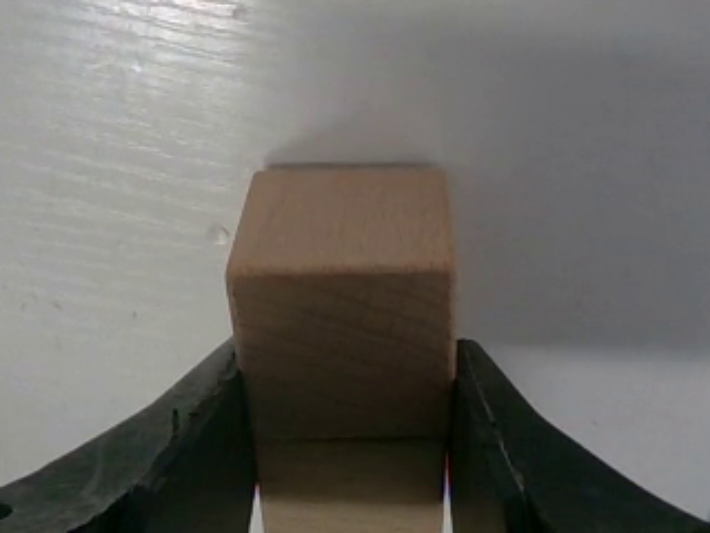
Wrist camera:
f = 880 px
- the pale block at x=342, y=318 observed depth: 11.7 cm
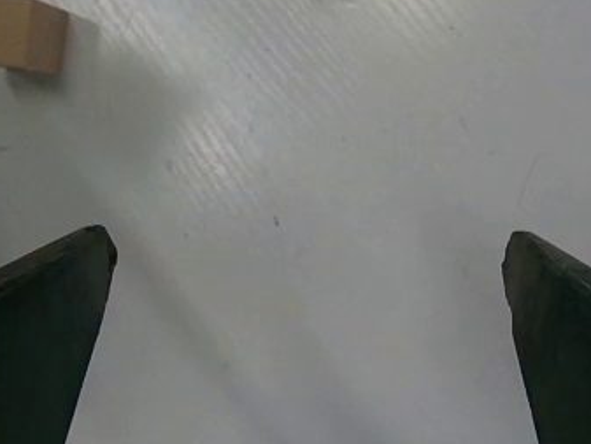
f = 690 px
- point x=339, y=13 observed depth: 28.8 cm
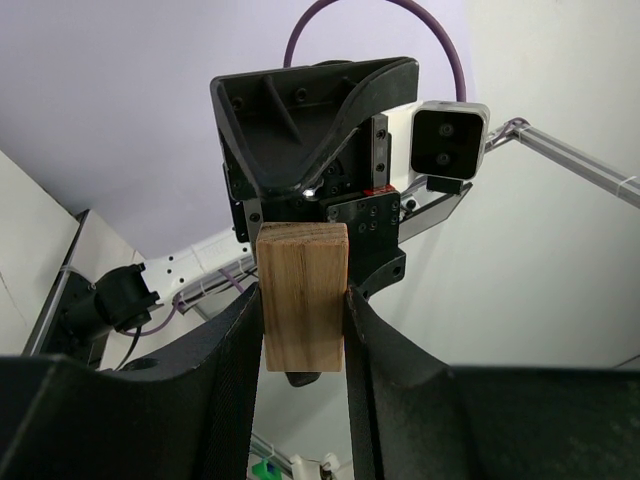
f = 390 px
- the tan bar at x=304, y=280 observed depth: 13.7 cm
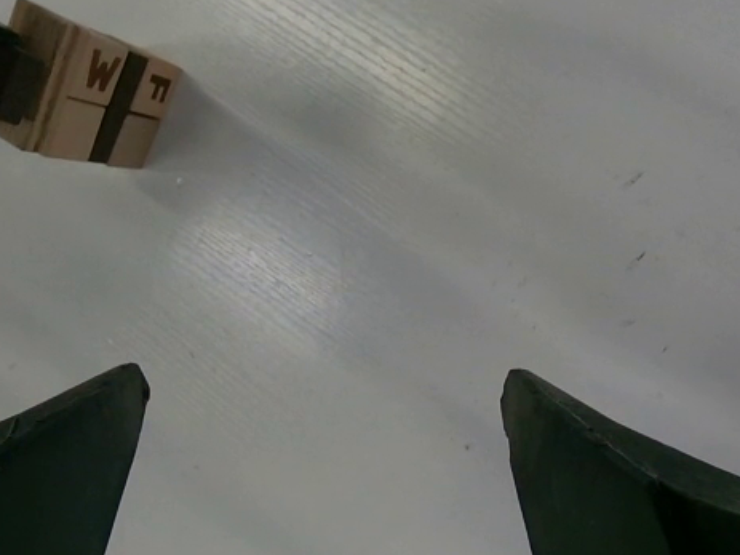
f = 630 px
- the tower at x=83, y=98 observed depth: 29.1 cm
